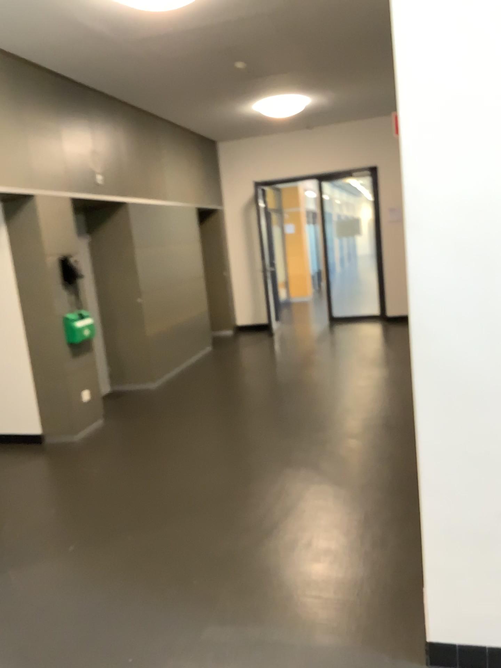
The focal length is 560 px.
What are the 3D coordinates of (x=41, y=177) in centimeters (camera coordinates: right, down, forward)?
(-165, -118, 447)

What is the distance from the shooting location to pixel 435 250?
1.75m

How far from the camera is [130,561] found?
2.85 meters

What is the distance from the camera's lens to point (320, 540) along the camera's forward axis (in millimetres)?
2854

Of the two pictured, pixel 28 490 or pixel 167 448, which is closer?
pixel 28 490

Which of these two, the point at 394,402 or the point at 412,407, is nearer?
the point at 412,407

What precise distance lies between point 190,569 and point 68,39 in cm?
368

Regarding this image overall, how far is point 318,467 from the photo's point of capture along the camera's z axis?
3719 millimetres

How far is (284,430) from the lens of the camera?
4453 millimetres

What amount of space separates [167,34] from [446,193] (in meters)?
3.20

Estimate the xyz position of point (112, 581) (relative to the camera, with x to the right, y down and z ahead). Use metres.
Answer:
(-0.66, 1.22, 2.69)

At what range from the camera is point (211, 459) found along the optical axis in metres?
4.07

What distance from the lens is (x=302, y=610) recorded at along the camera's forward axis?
7.70ft

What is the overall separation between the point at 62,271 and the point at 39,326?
0.52m

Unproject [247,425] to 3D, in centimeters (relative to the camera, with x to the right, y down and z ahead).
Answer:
(-1, 82, 468)

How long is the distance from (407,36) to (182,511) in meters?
2.69

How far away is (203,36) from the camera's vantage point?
4.24m

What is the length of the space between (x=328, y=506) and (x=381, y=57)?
3.85m

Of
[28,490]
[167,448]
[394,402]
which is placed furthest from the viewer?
[394,402]

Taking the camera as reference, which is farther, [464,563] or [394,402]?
[394,402]

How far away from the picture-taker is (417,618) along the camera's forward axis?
7.21 feet

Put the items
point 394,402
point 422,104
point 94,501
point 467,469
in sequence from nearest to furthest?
point 422,104
point 467,469
point 94,501
point 394,402

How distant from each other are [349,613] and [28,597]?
58.7 inches
